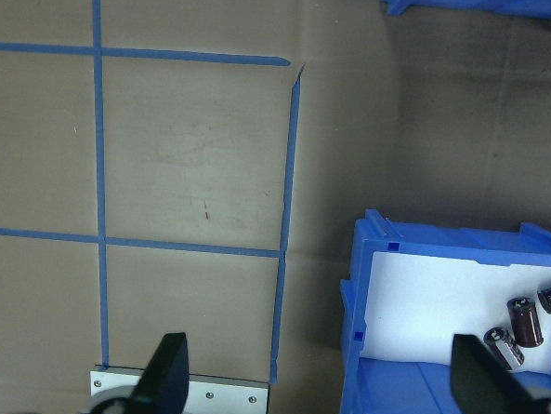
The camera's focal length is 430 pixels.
- the depth at the battery box at (x=413, y=378) in cm? Just the number.
= 51.4
- I'd like the distance from the camera to the spot at (x=413, y=6). Measure in cm. Just the number.
= 47.8
- By what amount is the spot at (x=20, y=330) deeper than the spot at (x=321, y=107) in cm? Just the number.
= 9.7
- Camera-to-spot at (x=524, y=322) range in cm? Just the number.
= 50.4
- Check: the spot at (x=313, y=220) nearer than 33 centimeters to camera?
= no
- What's the spatial distance between the spot at (x=518, y=353) and the spot at (x=20, y=330) in cm? Just the number.
= 65.4
